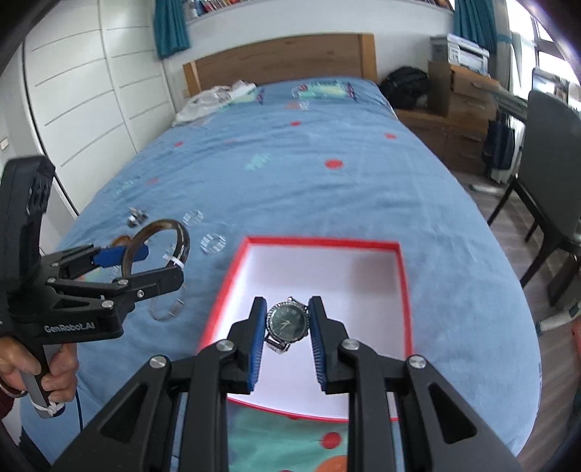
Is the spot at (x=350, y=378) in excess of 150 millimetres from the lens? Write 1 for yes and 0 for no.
0
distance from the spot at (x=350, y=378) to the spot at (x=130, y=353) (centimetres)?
32.2 centimetres
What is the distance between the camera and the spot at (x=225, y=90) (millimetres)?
1225 millimetres
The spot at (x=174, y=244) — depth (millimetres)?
370 millimetres
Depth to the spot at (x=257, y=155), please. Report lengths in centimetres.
58.9 centimetres
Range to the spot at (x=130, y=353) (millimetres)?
235 millimetres
